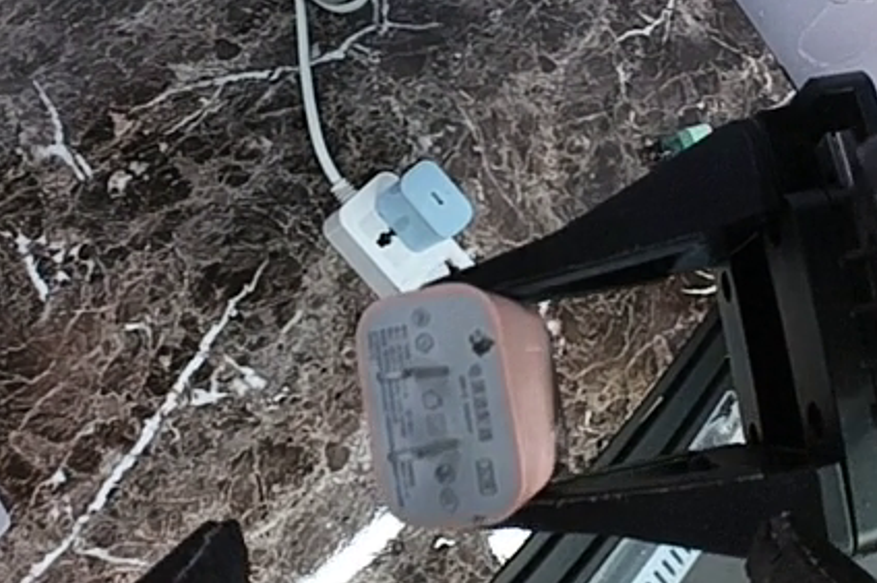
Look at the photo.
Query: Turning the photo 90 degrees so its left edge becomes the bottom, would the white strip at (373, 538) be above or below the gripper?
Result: below
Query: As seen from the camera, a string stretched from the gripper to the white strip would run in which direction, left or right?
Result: left
